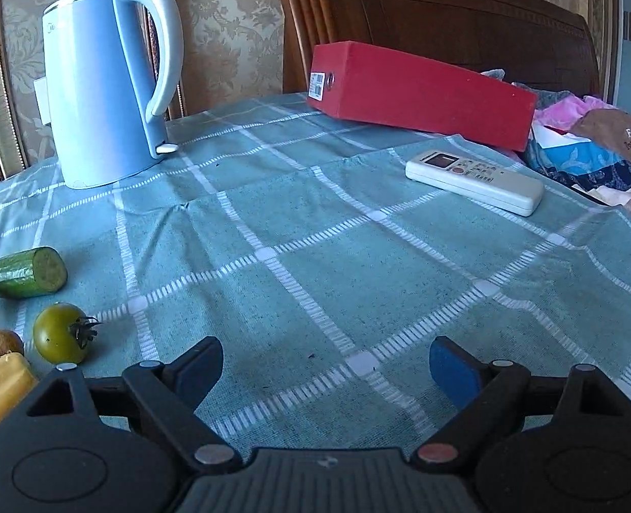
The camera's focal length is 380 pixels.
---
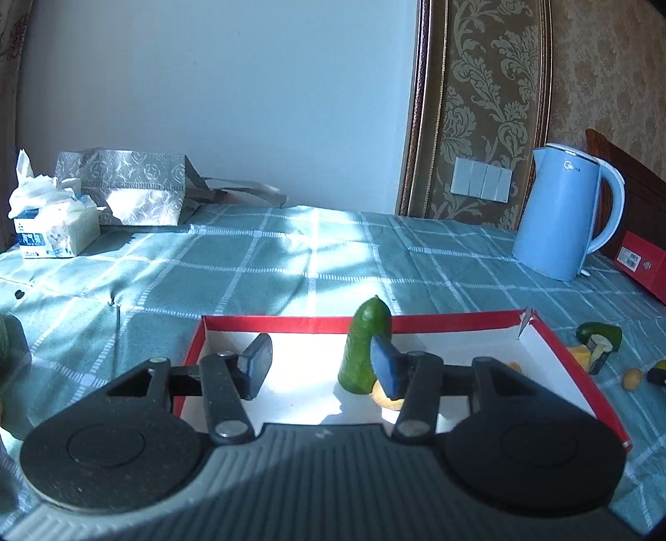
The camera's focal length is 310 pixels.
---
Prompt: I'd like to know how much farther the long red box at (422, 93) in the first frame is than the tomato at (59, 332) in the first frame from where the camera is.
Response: by 26.3 cm

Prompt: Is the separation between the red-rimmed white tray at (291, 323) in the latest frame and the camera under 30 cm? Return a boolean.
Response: True

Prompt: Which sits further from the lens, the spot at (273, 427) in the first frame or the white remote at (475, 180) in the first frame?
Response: The white remote at (475, 180) in the first frame sits farther back.

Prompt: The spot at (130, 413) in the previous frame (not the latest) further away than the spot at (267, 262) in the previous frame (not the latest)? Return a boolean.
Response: False

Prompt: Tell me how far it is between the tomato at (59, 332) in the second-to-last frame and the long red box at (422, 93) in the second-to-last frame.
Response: Approximately 43.9 cm.

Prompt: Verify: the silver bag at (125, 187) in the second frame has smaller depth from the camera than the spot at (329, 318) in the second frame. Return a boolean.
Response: False

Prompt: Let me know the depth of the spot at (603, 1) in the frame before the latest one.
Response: Close to 138.4 cm.

